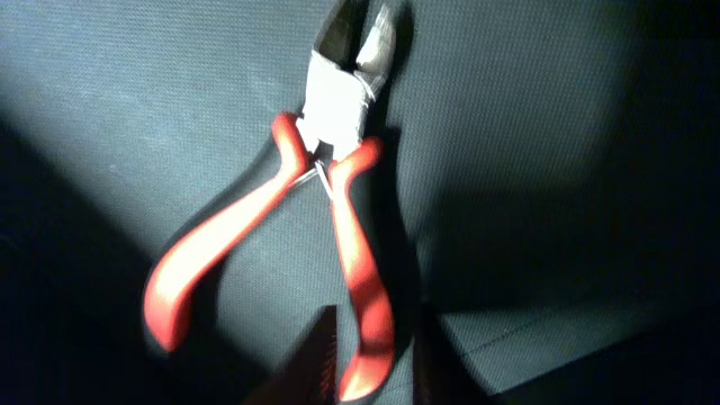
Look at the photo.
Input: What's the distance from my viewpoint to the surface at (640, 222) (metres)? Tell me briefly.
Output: Close to 0.088 meters.
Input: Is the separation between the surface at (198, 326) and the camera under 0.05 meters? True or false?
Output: False.
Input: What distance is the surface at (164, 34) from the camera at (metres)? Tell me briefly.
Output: Depth: 0.084 meters.
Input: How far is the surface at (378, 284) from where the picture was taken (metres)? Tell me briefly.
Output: Roughly 0.090 meters.
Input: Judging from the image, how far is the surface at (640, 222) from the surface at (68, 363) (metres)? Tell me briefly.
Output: Somewhere around 0.163 meters.
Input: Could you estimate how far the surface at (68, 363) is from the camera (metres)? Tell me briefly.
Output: 0.109 meters from the camera.
